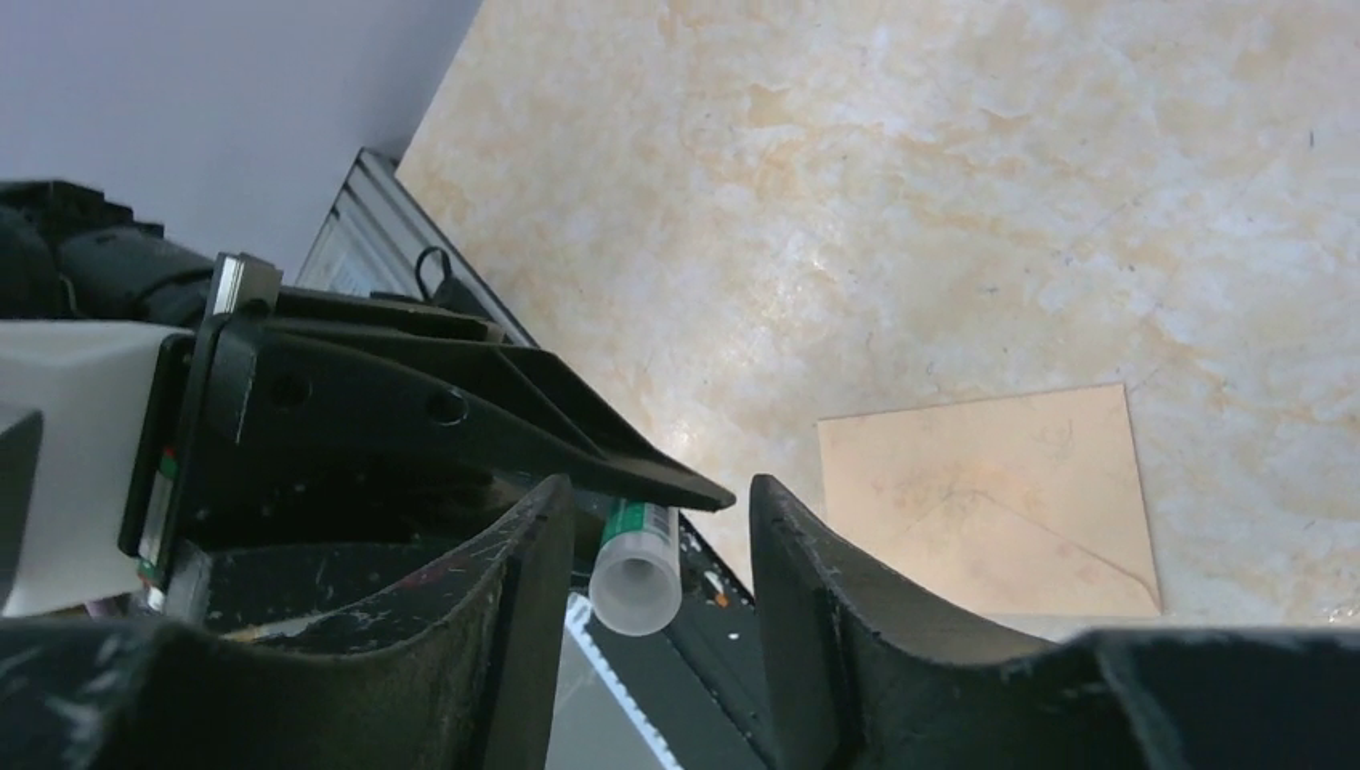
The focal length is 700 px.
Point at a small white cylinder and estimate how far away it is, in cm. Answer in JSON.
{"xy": [635, 578], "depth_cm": 15.0}
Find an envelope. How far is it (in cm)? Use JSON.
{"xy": [983, 493], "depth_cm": 36.9}
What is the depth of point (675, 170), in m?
0.493
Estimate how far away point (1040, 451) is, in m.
0.355
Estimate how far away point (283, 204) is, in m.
0.689
